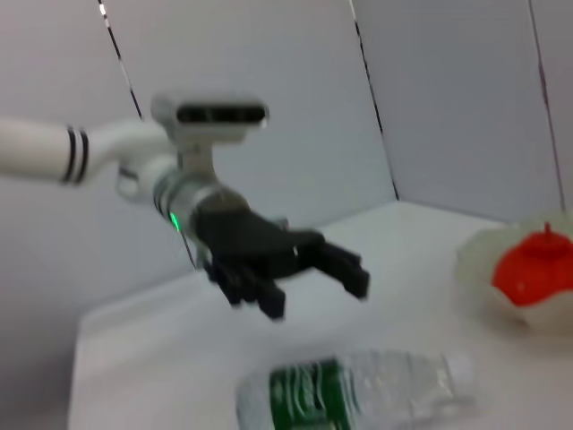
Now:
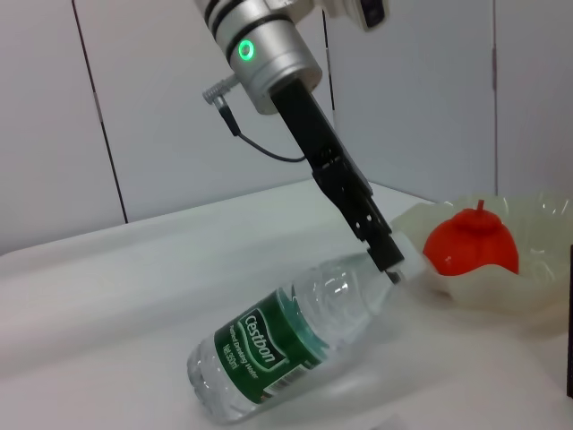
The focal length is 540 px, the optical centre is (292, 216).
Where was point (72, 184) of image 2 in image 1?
[141, 242]
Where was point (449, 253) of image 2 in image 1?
[521, 280]
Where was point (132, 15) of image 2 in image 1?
[181, 78]
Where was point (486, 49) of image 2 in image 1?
[532, 66]
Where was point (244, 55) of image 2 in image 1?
moved
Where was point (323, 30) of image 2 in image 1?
[363, 63]
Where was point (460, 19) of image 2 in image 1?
[501, 39]
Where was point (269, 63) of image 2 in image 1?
moved
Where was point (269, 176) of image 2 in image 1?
[326, 211]
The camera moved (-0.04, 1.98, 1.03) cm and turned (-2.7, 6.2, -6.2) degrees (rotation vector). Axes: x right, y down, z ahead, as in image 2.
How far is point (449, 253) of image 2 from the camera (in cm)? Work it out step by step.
Match in image 1: (521, 280)
Lens distortion: small
With the camera's turn undone = (521, 280) rotated by (2.7, -6.2, 6.2) degrees = (448, 273)
Parallax in y = 273 − 253 = 20 px
Pixels from centre = 273 − 216 = 57 px
Depth = (focal length × move down − pixels from centre × move ahead) ÷ parallax = (540 × 1.98 − 57 × 1.03) ÷ 20 = (1069.2 − 58.71) ÷ 20 = 1010.49 ÷ 20 = 50.5 cm
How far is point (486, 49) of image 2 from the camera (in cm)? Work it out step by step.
Match in image 1: (532, 66)
Lens distortion: small
With the camera's turn undone = (532, 66) rotated by (2.7, -6.2, 6.2) degrees = (483, 68)
Parallax in y = 68 − 49 = 19 px
Pixels from centre = 68 − 216 = -148 px
Depth = (focal length × move down − pixels from centre × move ahead) ÷ parallax = (540 × 1.98 − (-148) × 1.03) ÷ 19 = (1069.2 − (-152.44)) ÷ 19 = 1221.64 ÷ 19 = 64.3 cm
